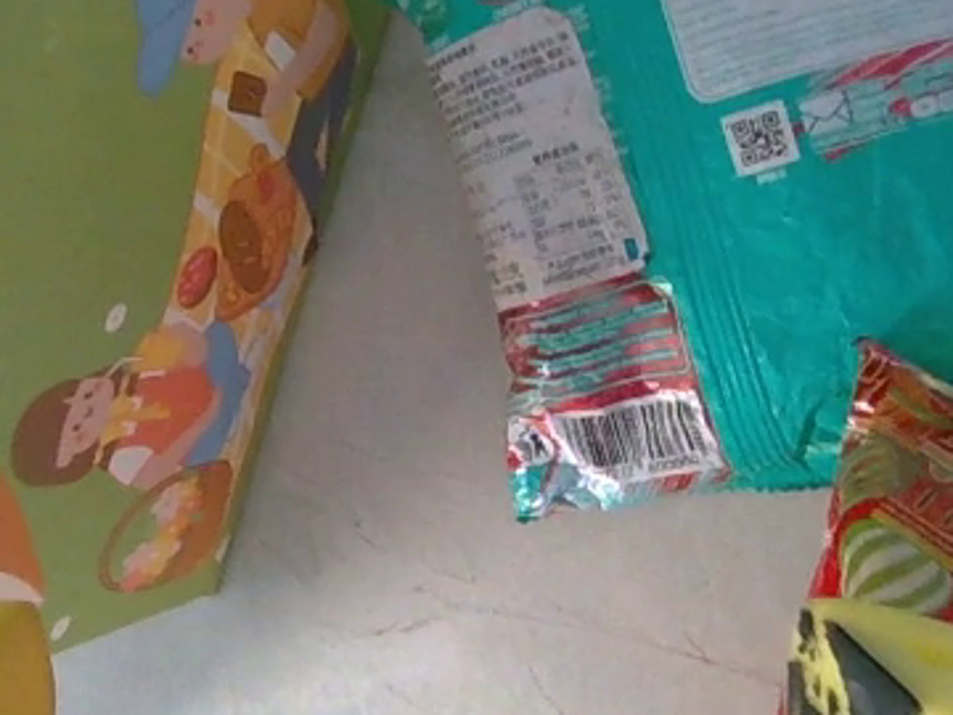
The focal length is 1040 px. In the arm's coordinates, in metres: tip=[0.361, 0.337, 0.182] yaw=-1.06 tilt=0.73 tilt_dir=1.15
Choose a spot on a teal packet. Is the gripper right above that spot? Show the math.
Teal packet: at (758, 154)
Going straight down, the gripper lands at: (744, 490)
Gap right in the image ≈ 0.010 m
Gap up in the image ≈ 0.067 m
Image right, in the arm's axes = (cos(yaw), sin(yaw)) = (cos(-1.06), sin(-1.06)) = (0.489, -0.872)
Image up, in the arm's axes = (-sin(yaw), cos(yaw)) = (0.872, 0.489)
Move = gap right × image right + gap up × image up = 0.010 × (0.489, -0.872) + 0.067 × (0.872, 0.489) = (0.063, 0.024) m
Goal = tip + move = (0.361, 0.337) + (0.063, 0.024) = (0.424, 0.361) m
Length of the move = √(0.063² + 0.024²) = 0.067 m
Lined up (within 0.02 m)? 0.067 ≥ 0.02, so no
